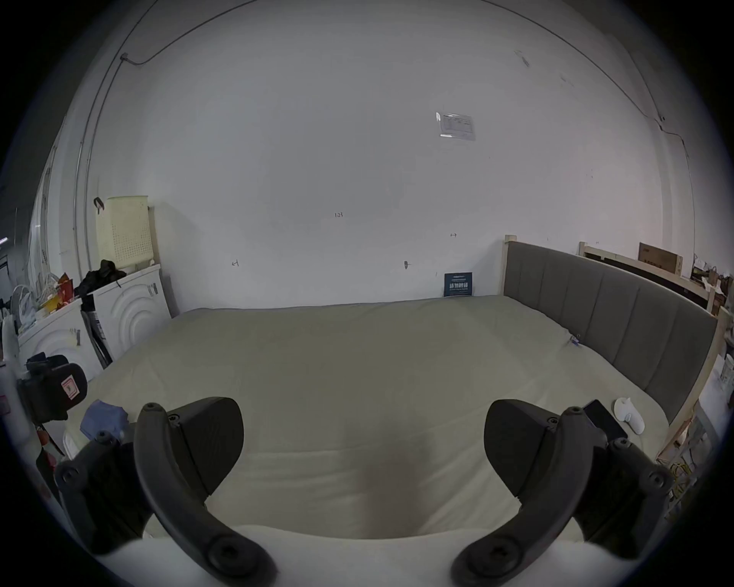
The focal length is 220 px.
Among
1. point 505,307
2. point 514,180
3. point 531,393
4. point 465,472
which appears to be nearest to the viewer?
point 465,472

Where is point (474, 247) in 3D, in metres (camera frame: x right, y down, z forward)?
(0.611, -0.267, 1.123)

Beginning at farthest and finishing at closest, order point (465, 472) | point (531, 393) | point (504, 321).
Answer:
point (504, 321)
point (531, 393)
point (465, 472)

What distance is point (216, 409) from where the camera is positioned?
64mm

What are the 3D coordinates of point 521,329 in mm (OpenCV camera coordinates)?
(587, 137, 685)

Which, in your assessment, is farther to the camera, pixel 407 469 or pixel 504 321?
pixel 504 321

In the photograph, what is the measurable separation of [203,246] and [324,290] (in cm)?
82.3

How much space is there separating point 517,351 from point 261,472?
0.757 m

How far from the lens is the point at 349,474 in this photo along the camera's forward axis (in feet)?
0.988

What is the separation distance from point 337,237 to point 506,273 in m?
0.953

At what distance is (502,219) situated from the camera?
42.20 inches

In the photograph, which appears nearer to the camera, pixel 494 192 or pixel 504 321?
pixel 504 321

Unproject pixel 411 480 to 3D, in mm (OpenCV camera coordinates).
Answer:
(76, 325, 282)

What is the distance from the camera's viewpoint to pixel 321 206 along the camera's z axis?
3.410ft

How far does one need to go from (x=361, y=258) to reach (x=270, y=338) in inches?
23.86

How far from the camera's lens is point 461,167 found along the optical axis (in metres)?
0.986

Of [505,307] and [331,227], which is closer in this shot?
[505,307]

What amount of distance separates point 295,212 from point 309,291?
43.5 centimetres

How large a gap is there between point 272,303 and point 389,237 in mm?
757

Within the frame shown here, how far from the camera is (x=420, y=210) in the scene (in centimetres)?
106.0

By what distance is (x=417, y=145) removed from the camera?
0.950 meters

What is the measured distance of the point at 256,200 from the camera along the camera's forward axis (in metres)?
1.011

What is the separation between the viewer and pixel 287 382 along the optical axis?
0.546 m
